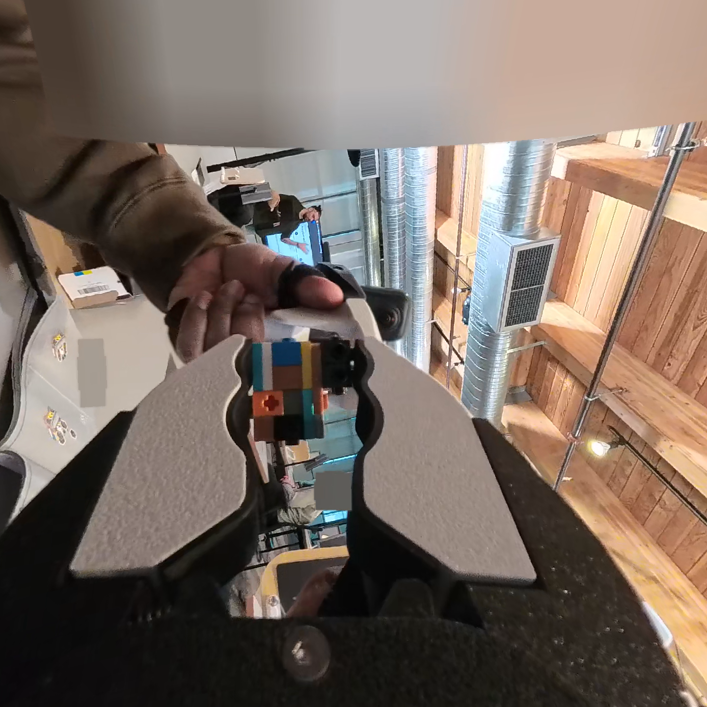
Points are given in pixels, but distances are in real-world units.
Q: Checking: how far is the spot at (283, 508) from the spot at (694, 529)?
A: 3.08 metres.
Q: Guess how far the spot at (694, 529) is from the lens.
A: 3.05 metres.
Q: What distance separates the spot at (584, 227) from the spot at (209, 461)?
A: 3.88 metres.
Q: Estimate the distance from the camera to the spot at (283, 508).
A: 3.86 metres.
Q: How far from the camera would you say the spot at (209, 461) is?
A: 0.08 metres.
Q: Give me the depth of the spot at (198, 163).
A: 2.34 metres.
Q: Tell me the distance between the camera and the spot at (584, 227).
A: 3.42 metres.
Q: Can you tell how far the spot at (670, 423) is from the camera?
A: 2.69 metres.
